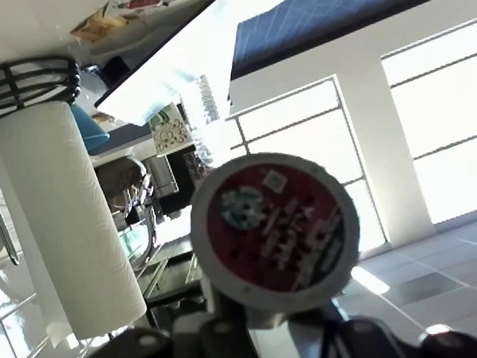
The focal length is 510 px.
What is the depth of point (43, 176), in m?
0.584
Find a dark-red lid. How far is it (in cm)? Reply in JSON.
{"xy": [279, 228], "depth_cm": 14.0}
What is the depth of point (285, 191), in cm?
14.3
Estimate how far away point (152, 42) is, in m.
0.630
